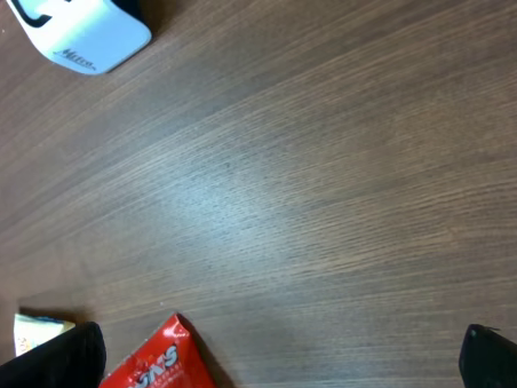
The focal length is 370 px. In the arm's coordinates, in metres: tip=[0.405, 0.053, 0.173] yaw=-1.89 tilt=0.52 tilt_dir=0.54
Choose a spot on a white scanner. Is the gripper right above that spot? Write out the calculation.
White scanner: pixel (88, 33)
Going straight down, the gripper lands at: (387, 231)
Error right in the picture ≈ -0.231 m
Error up in the picture ≈ 0.152 m
Picture right, in the arm's axes = (cos(yaw), sin(yaw)) = (cos(-1.89), sin(-1.89)) = (-0.314, -0.949)
Picture up, in the arm's axes = (-sin(yaw), cos(yaw)) = (0.949, -0.314)
Move = error right · picture right + error up · picture up = -0.231 · (-0.314, -0.949) + 0.152 · (0.949, -0.314) = (0.217, 0.171) m
Goal = tip + move = (0.405, 0.053) + (0.217, 0.171) = (0.622, 0.224) m
Distance to move = √(0.217² + 0.171²) = 0.276 m
Lined up (within 0.02 m)? 0.276 ≥ 0.02, so no
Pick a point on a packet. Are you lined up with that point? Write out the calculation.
Packet: pixel (160, 381)
Going straight down, the gripper lands at: (387, 231)
Error right in the picture ≈ -0.187 m
Error up in the picture ≈ -0.143 m
Picture right, in the arm's axes = (cos(yaw), sin(yaw)) = (cos(-1.89), sin(-1.89)) = (-0.314, -0.949)
Picture up, in the arm's axes = (-sin(yaw), cos(yaw)) = (0.949, -0.314)
Move = error right · picture right + error up · picture up = -0.187 · (-0.314, -0.949) + (-0.143) · (0.949, -0.314) = (-0.077, 0.222) m
Goal = tip + move = (0.405, 0.053) + (-0.077, 0.222) = (0.328, 0.275) m
Distance to move = √((-0.077)² + 0.222²) = 0.235 m
Lined up (within 0.02 m)? 0.235 ≥ 0.02, so no
